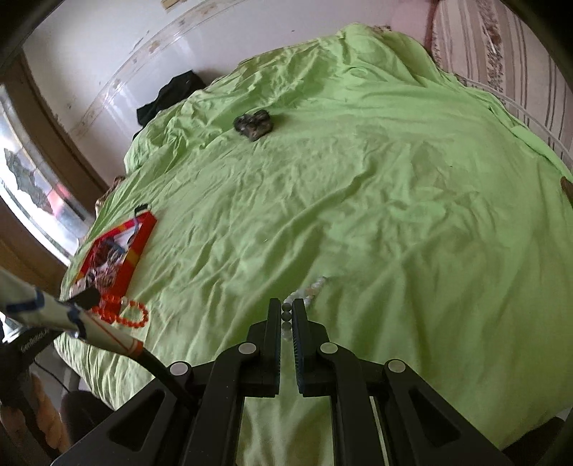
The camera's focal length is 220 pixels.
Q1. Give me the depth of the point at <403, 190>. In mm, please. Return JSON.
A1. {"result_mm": 214}

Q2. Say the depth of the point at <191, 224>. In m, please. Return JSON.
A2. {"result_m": 0.341}

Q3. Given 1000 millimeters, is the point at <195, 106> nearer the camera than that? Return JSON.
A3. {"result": true}

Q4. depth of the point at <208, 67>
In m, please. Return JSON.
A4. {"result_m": 0.643}

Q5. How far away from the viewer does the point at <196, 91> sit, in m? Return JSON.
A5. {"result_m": 0.560}

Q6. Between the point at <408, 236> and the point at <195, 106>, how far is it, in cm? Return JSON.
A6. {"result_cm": 69.7}

